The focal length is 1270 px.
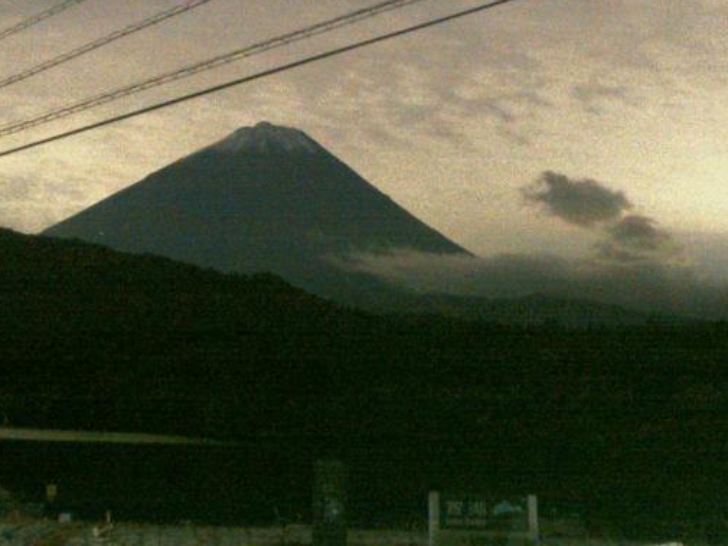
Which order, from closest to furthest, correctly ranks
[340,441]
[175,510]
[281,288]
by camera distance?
[175,510], [340,441], [281,288]

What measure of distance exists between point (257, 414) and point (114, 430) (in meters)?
5.16

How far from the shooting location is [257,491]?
38.1m

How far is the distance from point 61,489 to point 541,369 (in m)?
18.5

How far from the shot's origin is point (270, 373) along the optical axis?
50.7m

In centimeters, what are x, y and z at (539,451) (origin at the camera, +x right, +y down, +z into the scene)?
(572, 582, 4136)

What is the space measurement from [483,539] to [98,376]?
27341mm

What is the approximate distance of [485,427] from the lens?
43.6m

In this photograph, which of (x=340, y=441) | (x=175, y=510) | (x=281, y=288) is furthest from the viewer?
(x=281, y=288)

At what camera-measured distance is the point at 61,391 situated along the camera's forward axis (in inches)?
1742

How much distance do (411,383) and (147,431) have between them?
10070mm

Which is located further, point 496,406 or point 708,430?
point 496,406

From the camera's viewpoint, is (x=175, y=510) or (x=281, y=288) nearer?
(x=175, y=510)

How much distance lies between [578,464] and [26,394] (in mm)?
18583

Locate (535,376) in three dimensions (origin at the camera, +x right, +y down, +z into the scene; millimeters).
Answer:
(6276, 3798, 46497)

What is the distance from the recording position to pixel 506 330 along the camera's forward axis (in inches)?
1991

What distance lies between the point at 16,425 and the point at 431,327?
1863cm

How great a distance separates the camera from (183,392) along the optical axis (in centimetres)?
4731

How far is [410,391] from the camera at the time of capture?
47.0m

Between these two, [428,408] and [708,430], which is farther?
[428,408]

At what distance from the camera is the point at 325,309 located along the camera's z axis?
6060 centimetres

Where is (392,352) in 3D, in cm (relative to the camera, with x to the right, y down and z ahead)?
(116, 320, 5143)

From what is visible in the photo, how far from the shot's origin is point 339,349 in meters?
51.6
